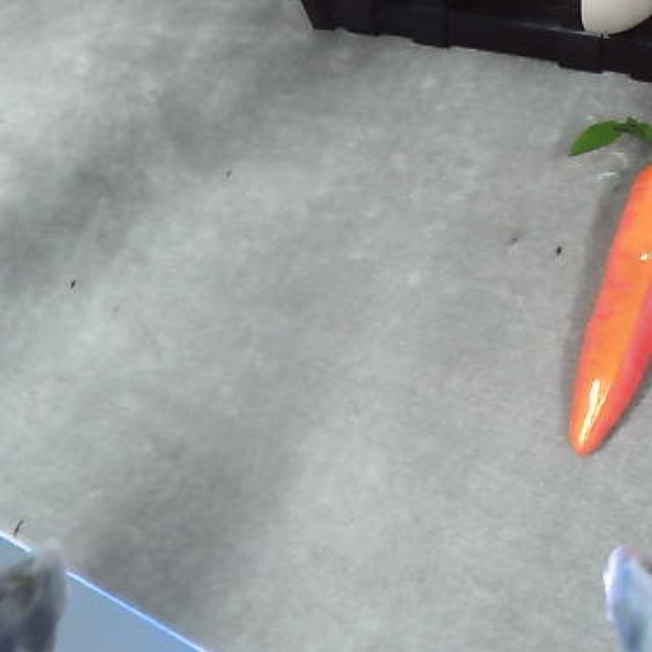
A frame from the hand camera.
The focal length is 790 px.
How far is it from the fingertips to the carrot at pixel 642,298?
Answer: 261 millimetres.
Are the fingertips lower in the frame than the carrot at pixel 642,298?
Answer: Yes.
